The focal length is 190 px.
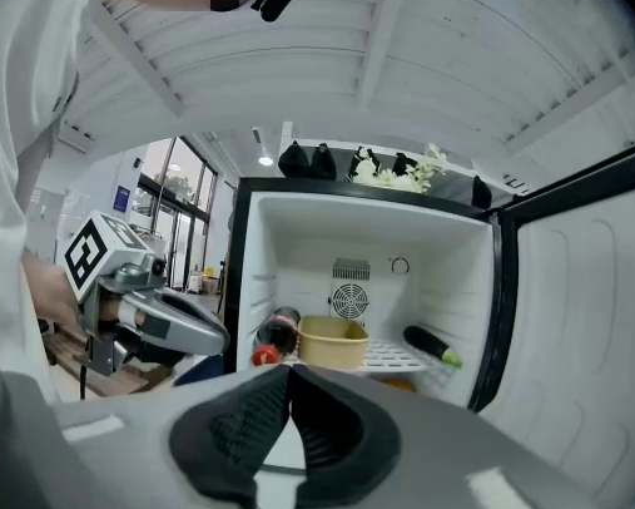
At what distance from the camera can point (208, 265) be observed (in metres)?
5.603

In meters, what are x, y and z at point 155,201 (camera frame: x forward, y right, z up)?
(3.458, -3.724, 1.341)

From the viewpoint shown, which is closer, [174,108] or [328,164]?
[328,164]

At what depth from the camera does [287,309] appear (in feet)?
1.326

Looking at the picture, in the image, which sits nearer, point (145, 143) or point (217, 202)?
point (145, 143)

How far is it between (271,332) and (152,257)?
0.584 ft

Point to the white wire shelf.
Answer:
(393, 356)

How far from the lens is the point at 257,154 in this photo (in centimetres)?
526.0

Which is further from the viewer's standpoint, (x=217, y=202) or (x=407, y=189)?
(x=217, y=202)

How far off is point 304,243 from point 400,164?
2.742ft

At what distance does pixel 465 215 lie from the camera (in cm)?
26.3

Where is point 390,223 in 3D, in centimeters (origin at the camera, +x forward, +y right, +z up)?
(31.3, 12.2, 5.2)

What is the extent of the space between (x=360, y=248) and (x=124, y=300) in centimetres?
44.5

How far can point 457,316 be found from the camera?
30.1cm

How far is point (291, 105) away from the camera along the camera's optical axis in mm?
1572

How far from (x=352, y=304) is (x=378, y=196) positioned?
270 millimetres

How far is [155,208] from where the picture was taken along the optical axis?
11.316ft

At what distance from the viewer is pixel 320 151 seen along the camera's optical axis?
0.944 metres
